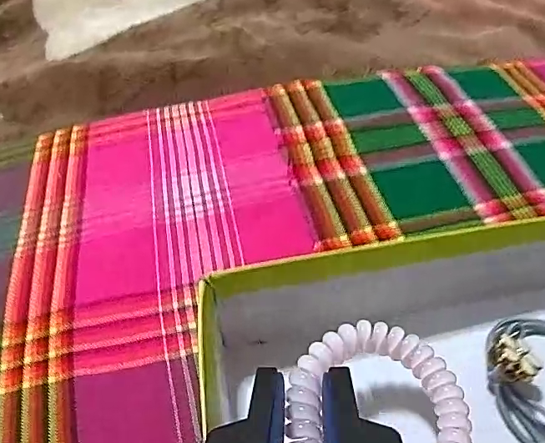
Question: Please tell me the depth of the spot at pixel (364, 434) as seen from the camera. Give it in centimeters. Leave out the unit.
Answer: 9.2

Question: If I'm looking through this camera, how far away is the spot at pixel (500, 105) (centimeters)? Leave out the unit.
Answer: 25.7

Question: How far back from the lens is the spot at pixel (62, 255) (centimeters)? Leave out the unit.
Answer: 19.7

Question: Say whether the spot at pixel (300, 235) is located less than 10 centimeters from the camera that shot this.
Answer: no

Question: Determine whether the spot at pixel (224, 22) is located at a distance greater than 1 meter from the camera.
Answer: no

